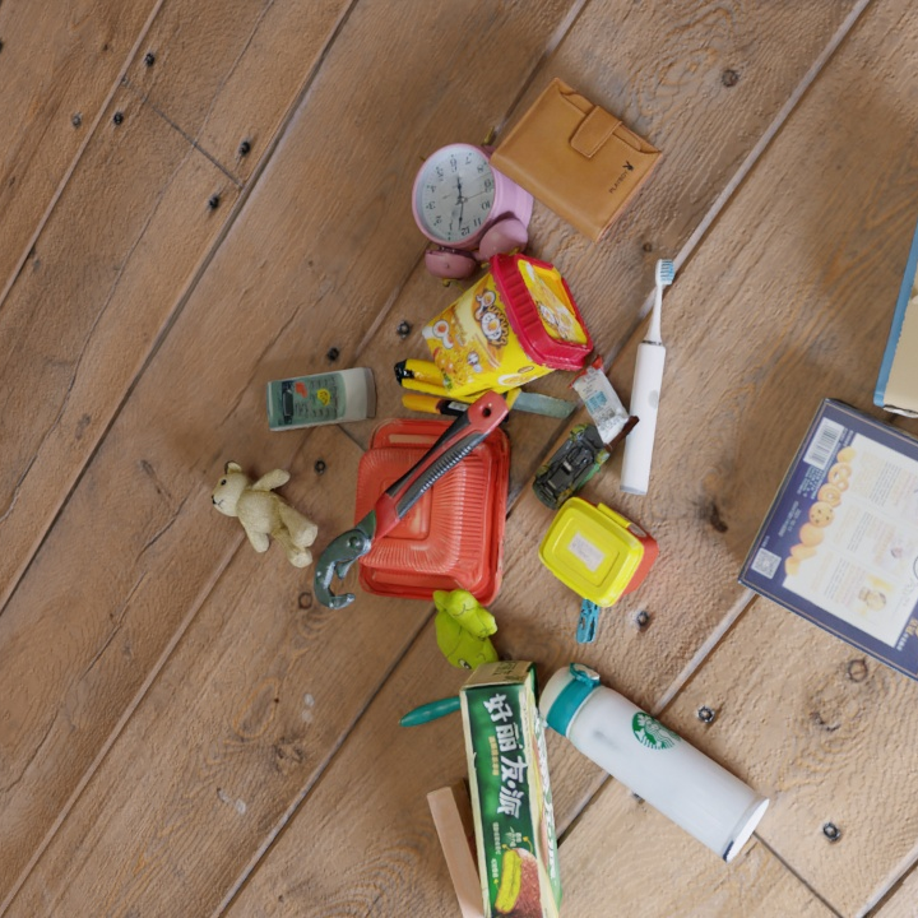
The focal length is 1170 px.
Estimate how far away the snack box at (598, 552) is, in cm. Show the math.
Opposite edges: (551, 523), (641, 583)
Real size across the view ≈ 10.1 cm
Apparent size = √((641 − 551)² + (583 − 523)²) = 108 px
Distance from the camera = focal length × real size ÷ apparent size = 1170 × 10.1 ÷ 108 = 109.4 cm
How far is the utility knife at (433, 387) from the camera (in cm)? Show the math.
Opposite edges: (394, 378), (576, 408)
Real size across the view ≈ 18.5 cm
Apparent size = √((576 − 394)² + (408 − 378)²) = 184 px
Distance from the camera = focal length × real size ÷ apparent size = 1170 × 18.5 ÷ 184 = 117.6 cm
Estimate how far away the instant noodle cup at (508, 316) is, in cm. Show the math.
Opposite edges: (433, 359), (573, 298)
Real size across the view ≈ 14.5 cm
Apparent size = √((573 − 433)² + (359 − 298)²) = 153 px
Distance from the camera = focal length × real size ÷ apparent size = 1170 × 14.5 ÷ 153 = 110.9 cm
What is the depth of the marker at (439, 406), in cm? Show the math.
Opposite edges: (401, 398), (465, 411)
Real size across the view ≈ 6.6 cm
Apparent size = √((465 − 401)² + (411 − 398)²) = 65 px
Distance from the camera = focal length × real size ÷ apparent size = 1170 × 6.6 ÷ 65 = 118.8 cm
